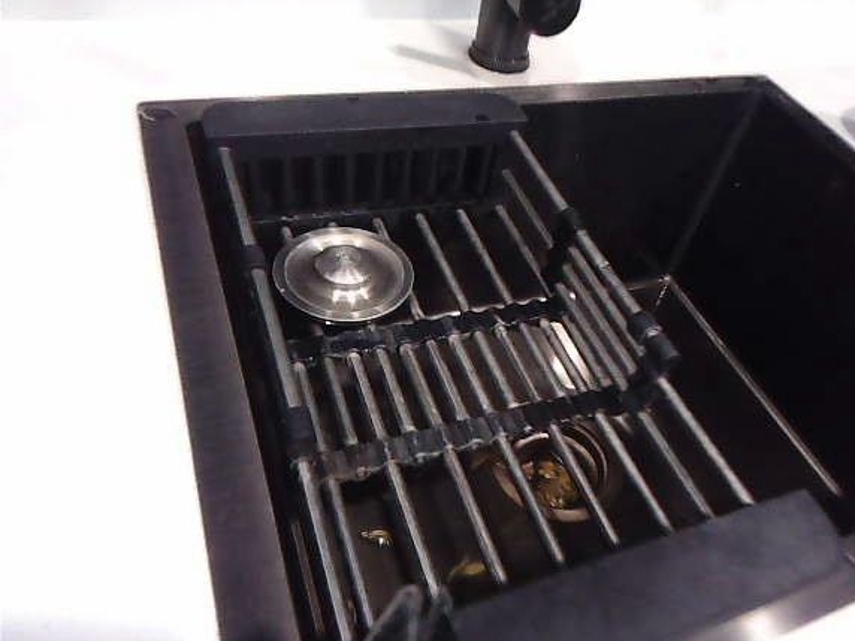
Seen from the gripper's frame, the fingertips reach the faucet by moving 0.9 in to the right, 2.1 in up and 17.3 in forward.
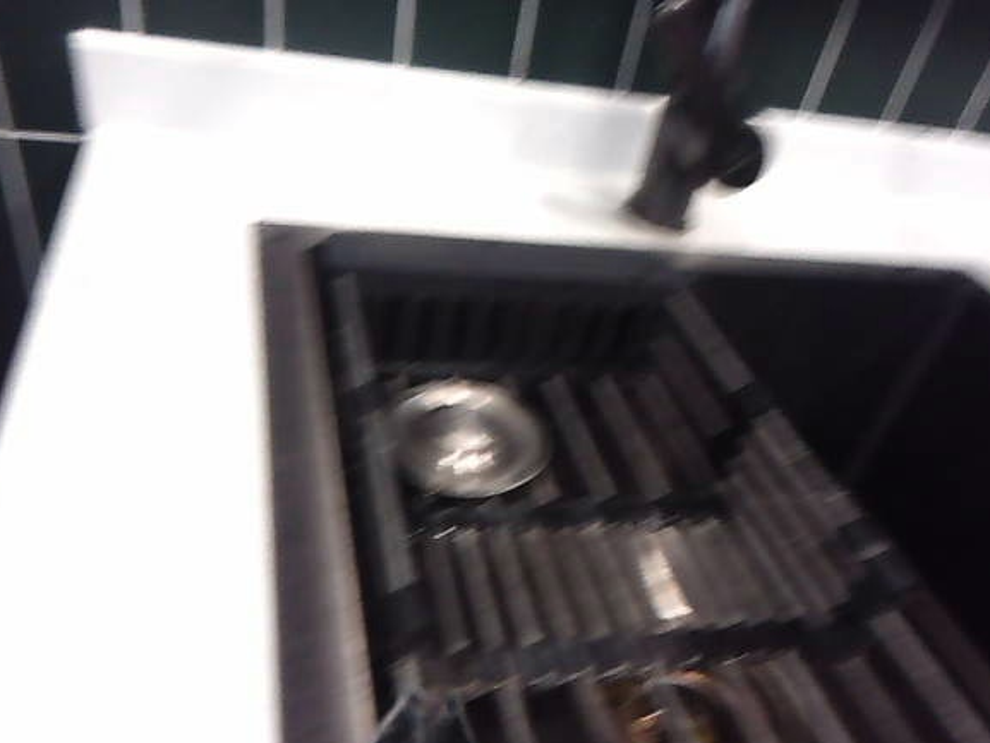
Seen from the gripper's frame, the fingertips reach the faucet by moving 4.4 in to the right, 0.1 in up and 15.0 in forward.
